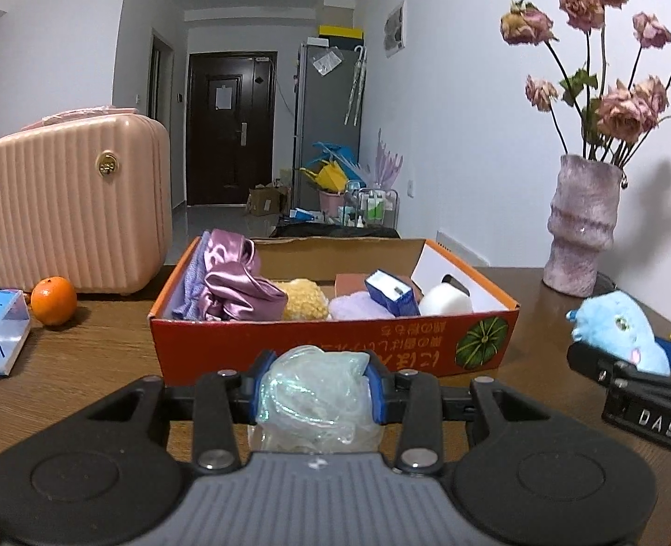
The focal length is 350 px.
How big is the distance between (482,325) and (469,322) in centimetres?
1.6

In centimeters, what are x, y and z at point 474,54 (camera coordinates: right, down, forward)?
(55.4, -84.8, 108.8)

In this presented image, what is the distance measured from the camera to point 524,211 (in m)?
0.95

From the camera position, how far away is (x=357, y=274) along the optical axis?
451mm

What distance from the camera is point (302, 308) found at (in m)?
0.34

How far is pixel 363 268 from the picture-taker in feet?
1.63

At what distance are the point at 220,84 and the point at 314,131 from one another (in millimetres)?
2172

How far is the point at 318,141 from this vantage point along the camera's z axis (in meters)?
2.58

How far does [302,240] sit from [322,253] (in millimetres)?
34

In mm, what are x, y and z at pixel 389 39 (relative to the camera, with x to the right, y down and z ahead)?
(378, -1539, 1914)

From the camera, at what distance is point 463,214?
131.4cm

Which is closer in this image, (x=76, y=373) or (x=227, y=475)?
(x=227, y=475)

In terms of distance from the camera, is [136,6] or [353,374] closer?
[353,374]

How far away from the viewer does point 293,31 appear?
12.362 feet

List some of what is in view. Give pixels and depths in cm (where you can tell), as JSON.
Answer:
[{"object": "blue packet", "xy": [391, 291], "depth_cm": 32.2}, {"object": "orange cardboard box", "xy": [274, 342]}, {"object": "yellow fluffy ball", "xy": [305, 298], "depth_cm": 34.4}, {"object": "white roll", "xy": [444, 298], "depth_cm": 34.6}, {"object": "purple satin cloth", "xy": [235, 282], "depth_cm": 26.1}, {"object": "pink ribbed case", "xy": [72, 207], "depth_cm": 33.2}]

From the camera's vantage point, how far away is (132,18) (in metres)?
1.90

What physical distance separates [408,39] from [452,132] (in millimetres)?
833

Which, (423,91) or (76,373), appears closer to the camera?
(76,373)
